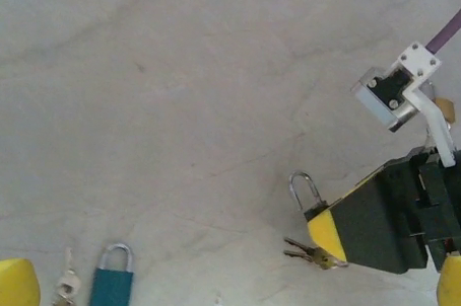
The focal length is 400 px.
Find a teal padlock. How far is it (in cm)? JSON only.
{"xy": [112, 285], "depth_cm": 24.9}
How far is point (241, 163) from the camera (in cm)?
32.6
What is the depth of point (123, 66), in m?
0.32
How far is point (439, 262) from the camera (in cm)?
22.6
